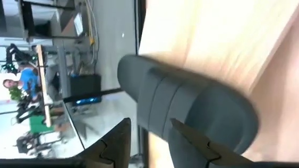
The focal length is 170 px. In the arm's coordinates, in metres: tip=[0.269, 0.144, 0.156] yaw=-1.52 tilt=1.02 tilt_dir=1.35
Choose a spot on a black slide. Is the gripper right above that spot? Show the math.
Black slide: pixel (186, 100)
Going straight down, the gripper lands at: (229, 111)
Gap right in the picture ≈ -0.036 m
Gap up in the picture ≈ 0.007 m
Picture right, in the arm's axes = (cos(yaw), sin(yaw)) = (cos(-1.52), sin(-1.52)) = (0.051, -0.999)
Picture up, in the arm's axes = (-sin(yaw), cos(yaw)) = (0.999, 0.051)
Move = gap right × picture right + gap up × picture up = -0.036 × (0.051, -0.999) + 0.007 × (0.999, 0.051) = (0.005, 0.036) m
Goal = tip + move = (0.269, 0.144) + (0.005, 0.036) = (0.274, 0.180) m
Distance to move = √(0.005² + 0.036²) = 0.036 m
Lined up (within 0.02 m)? 0.036 ≥ 0.02, so no
